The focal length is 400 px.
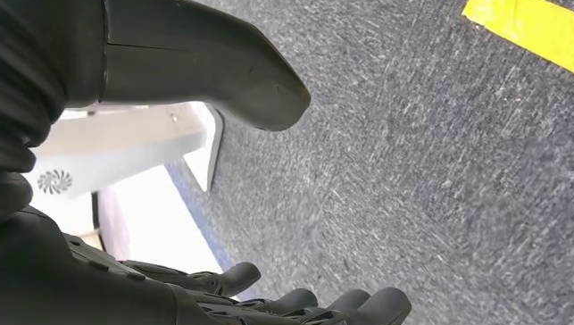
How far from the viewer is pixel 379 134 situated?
0.828 metres

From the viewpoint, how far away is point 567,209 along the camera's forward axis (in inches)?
20.49

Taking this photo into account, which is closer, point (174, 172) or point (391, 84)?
point (391, 84)

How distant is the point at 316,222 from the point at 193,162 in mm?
931

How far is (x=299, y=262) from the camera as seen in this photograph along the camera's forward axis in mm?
1173

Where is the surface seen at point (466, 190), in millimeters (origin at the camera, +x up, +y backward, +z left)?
(-47, -661, -302)

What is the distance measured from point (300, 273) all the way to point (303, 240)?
0.370 feet

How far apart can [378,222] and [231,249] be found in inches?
34.33

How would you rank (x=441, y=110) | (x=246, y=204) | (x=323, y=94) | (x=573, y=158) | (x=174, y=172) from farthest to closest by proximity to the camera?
(x=174, y=172), (x=246, y=204), (x=323, y=94), (x=441, y=110), (x=573, y=158)

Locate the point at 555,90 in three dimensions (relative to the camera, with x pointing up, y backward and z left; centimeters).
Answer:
(9.7, -52.8, -36.3)

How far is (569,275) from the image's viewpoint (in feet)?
1.705

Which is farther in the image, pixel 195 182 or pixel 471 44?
pixel 195 182

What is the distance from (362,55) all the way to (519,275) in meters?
0.508

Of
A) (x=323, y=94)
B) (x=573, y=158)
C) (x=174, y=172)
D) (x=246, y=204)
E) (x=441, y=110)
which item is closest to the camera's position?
(x=573, y=158)

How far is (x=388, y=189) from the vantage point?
0.823 meters

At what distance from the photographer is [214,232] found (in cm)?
173.7

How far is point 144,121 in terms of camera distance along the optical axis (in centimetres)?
159.9

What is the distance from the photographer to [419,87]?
0.727m

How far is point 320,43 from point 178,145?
34.72 inches

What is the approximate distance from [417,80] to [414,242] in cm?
31.0

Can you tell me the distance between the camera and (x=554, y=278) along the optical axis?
53.7 centimetres

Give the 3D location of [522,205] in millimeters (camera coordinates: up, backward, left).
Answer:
(-64, -575, -349)
